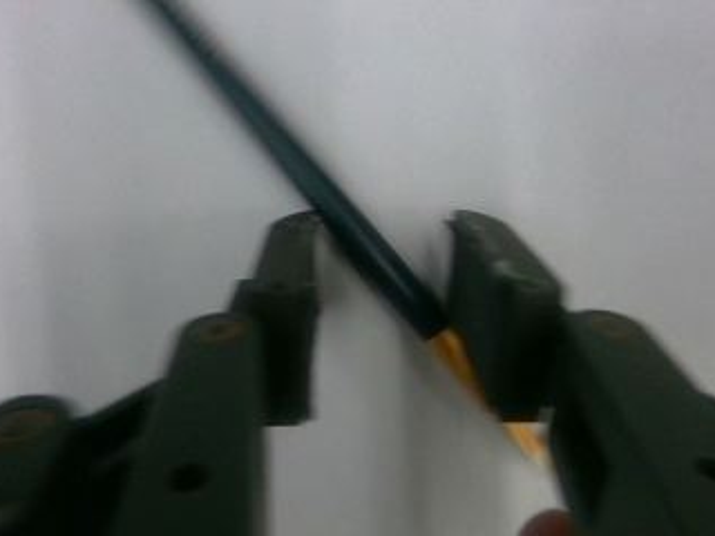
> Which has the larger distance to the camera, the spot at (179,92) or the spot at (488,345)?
The spot at (179,92).
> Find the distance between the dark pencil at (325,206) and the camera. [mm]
About 105 mm.
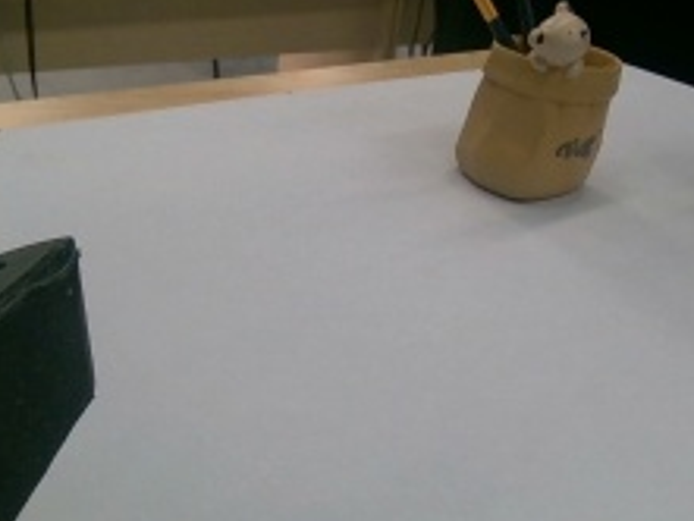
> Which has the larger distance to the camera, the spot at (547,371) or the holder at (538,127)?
The holder at (538,127).
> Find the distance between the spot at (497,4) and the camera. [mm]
About 1504 mm.
